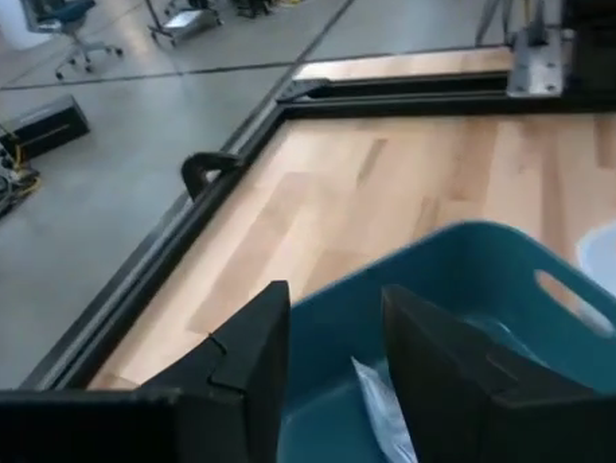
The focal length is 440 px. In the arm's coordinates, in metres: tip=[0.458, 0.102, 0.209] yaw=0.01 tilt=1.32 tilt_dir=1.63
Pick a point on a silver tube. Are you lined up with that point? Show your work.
Silver tube: pixel (385, 408)
Going straight down, the gripper lands: below the picture
Error right in the picture ≈ 0.008 m
Error up in the picture ≈ 0.073 m
Picture right, in the arm's axes = (cos(yaw), sin(yaw)) = (cos(0.01), sin(0.01)) = (1.000, 0.010)
Picture up, in the arm's axes = (-sin(yaw), cos(yaw)) = (-0.010, 1.000)
Move = error right × picture right + error up × picture up = 0.008 × (1.000, 0.010) + 0.073 × (-0.010, 1.000) = (0.007, 0.073) m
New position = tip + move = (0.458, 0.102) + (0.007, 0.073) = (0.465, 0.175) m
Length of the move = √(0.007² + 0.073²) = 0.073 m
Lined up (within 0.02 m)? 0.073 ≥ 0.02, so no
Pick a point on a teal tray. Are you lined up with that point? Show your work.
Teal tray: pixel (494, 267)
Going straight down, the gripper lands: below the picture
Error right in the picture ≈ 0.090 m
Error up in the picture ≈ 0.129 m
Picture right, in the arm's axes = (cos(yaw), sin(yaw)) = (cos(0.01), sin(0.01)) = (1.000, 0.010)
Picture up, in the arm's axes = (-sin(yaw), cos(yaw)) = (-0.010, 1.000)
Move = error right × picture right + error up × picture up = 0.090 × (1.000, 0.010) + 0.129 × (-0.010, 1.000) = (0.089, 0.130) m
New position = tip + move = (0.458, 0.102) + (0.089, 0.130) = (0.547, 0.232) m
Length of the move = √(0.089² + 0.130²) = 0.158 m
Lined up (within 0.02 m)? 0.158 ≥ 0.02, so no
